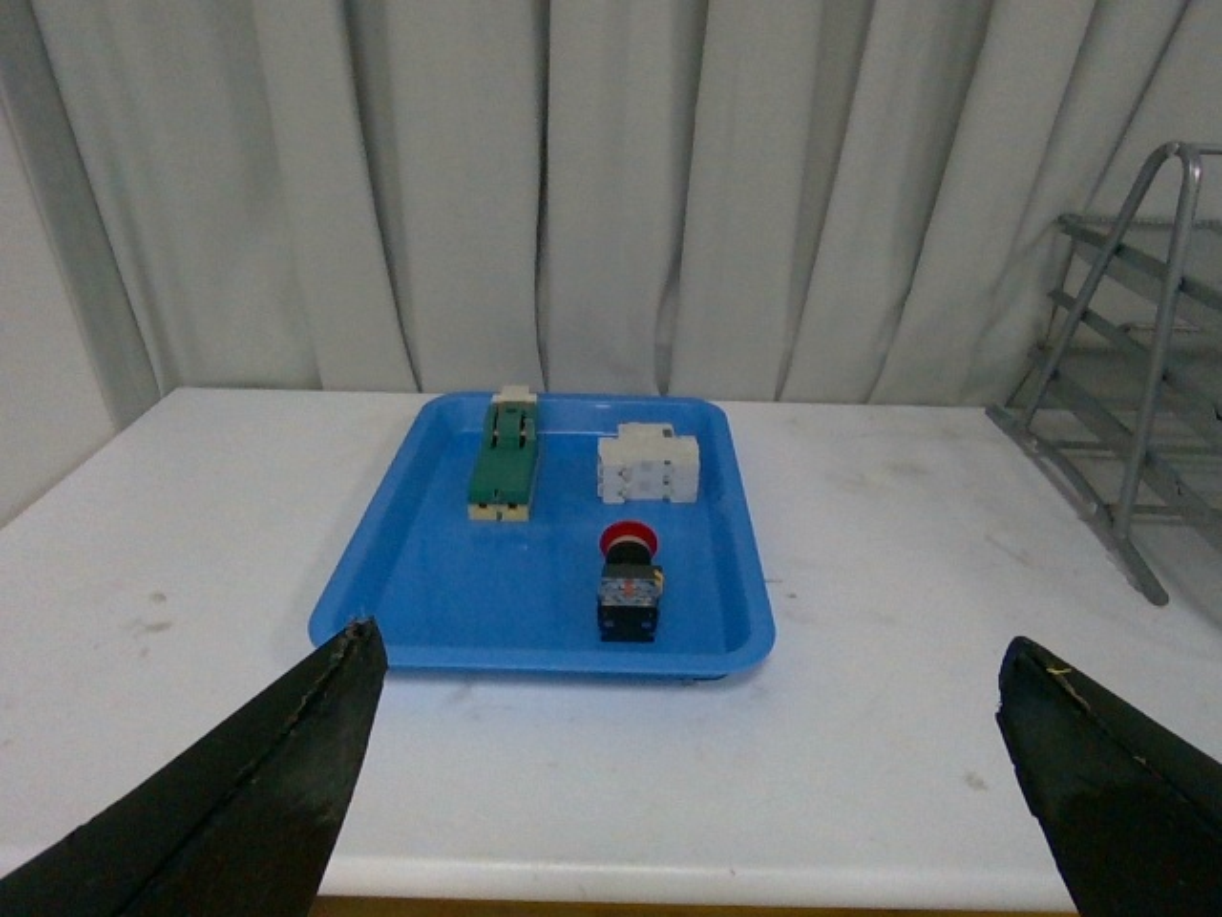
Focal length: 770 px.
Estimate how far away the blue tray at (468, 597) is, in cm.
50.7
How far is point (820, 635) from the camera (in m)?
0.466
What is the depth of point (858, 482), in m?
0.614
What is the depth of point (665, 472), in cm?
56.8
